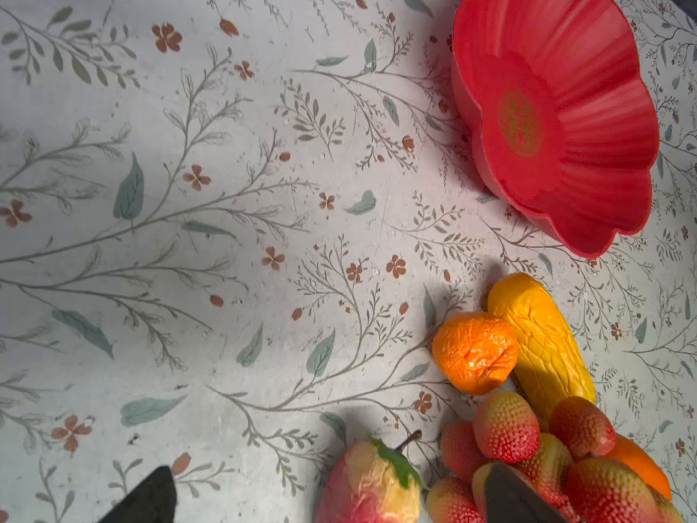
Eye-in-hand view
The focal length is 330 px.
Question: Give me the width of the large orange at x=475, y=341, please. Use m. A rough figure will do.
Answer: Side to side, the width of the large orange at x=475, y=341 is about 0.05 m.

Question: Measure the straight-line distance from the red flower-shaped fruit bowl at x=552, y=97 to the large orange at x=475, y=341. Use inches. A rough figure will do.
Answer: A straight line from the red flower-shaped fruit bowl at x=552, y=97 to the large orange at x=475, y=341 would be 11 in long.

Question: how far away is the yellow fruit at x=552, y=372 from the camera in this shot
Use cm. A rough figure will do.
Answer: Looking through the camera, the yellow fruit at x=552, y=372 is about 26 cm away.

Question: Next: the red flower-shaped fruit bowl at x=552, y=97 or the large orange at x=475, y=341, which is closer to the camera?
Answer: Between the red flower-shaped fruit bowl at x=552, y=97 and the large orange at x=475, y=341, the one closer to the camera is the large orange.

